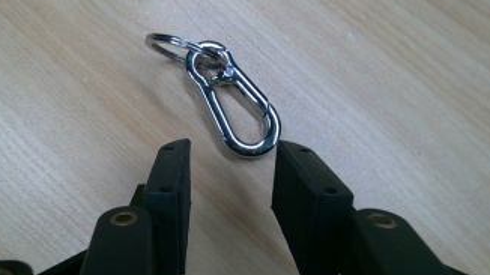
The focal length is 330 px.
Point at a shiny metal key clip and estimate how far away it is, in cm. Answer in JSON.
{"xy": [209, 50], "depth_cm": 12.8}
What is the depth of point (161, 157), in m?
0.088
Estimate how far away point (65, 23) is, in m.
0.129
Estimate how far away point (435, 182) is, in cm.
12.6
